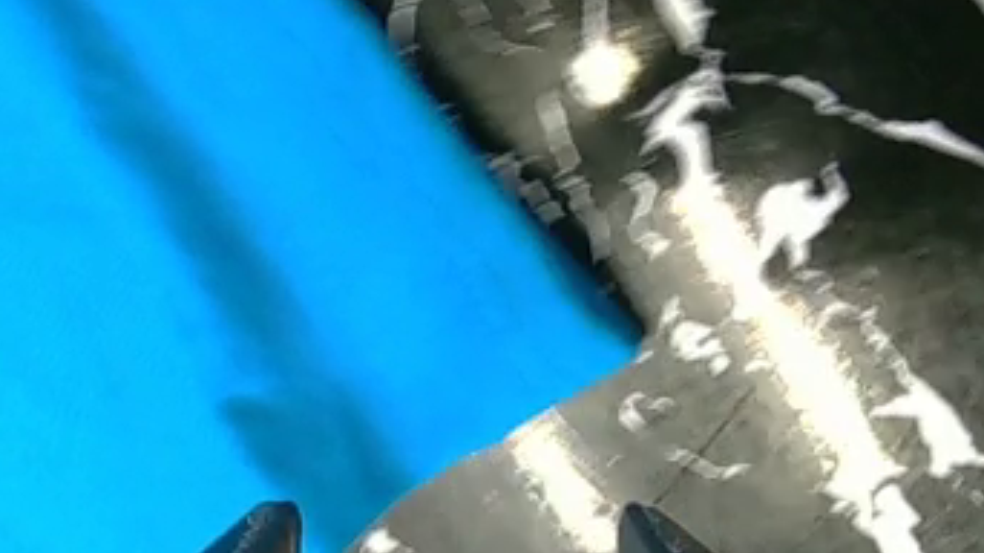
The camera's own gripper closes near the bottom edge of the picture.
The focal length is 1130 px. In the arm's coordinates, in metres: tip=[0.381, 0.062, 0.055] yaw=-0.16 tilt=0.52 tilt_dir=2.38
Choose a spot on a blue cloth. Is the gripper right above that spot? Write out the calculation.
Blue cloth: at (7, 228)
Going straight down, the gripper lands at: (581, 356)
Offset right in the picture ≈ -0.123 m
Offset up in the picture ≈ 0.000 m
Picture right, in the arm's axes = (cos(yaw), sin(yaw)) = (cos(-0.16), sin(-0.16)) = (0.987, -0.159)
Picture up, in the arm's axes = (-sin(yaw), cos(yaw)) = (0.159, 0.987)
Move = offset right × picture right + offset up × picture up = -0.123 × (0.987, -0.159) + 0.000 × (0.159, 0.987) = (-0.121, 0.020) m
Goal = tip + move = (0.381, 0.062) + (-0.121, 0.020) = (0.260, 0.082) m
Length of the move = √((-0.121)² + 0.020²) = 0.123 m
Lined up (within 0.02 m)? 0.123 ≥ 0.02, so no
